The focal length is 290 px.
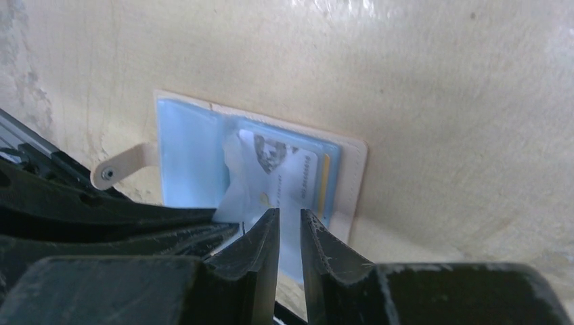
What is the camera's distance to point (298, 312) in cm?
21.4

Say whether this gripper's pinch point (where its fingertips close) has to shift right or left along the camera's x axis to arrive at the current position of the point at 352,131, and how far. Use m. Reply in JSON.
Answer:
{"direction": "right", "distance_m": 0.032}

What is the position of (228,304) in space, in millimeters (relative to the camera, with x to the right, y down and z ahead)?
(-10, 22, 47)

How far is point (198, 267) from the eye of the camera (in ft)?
0.114

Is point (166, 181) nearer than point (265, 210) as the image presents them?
No

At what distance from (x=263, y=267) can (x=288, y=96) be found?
4.06 inches

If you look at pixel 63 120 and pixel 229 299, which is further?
pixel 63 120

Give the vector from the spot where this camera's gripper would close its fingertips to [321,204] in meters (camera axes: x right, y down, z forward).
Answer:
(0.018, -0.005, 0.017)

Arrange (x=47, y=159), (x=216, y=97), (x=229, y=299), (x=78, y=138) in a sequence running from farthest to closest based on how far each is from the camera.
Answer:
(x=47, y=159), (x=78, y=138), (x=216, y=97), (x=229, y=299)

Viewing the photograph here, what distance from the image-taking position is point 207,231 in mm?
154

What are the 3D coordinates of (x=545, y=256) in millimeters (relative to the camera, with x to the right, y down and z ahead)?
(104, 37, 119)

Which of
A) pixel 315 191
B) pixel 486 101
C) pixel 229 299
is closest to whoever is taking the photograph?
pixel 229 299

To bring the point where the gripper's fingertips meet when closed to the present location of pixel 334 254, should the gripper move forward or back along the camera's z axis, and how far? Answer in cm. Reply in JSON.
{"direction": "back", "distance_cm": 6.3}

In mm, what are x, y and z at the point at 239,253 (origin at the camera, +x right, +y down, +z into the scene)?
(-15, 25, 85)

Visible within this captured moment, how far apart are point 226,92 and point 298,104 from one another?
0.051 meters

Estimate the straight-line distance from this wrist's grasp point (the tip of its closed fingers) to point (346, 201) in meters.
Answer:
0.034

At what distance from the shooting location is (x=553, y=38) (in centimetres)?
9.7

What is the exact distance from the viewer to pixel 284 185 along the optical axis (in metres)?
0.172

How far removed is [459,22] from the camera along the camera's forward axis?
0.357 feet

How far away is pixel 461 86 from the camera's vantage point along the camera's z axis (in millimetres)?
115

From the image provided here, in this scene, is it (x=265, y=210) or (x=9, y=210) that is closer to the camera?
(x=9, y=210)

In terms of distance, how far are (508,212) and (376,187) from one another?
0.056 meters

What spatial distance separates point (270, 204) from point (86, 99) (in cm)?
21.7

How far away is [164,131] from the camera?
21.2 centimetres

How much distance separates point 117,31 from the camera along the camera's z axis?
0.706ft

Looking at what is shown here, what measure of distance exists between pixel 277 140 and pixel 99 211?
0.090 metres
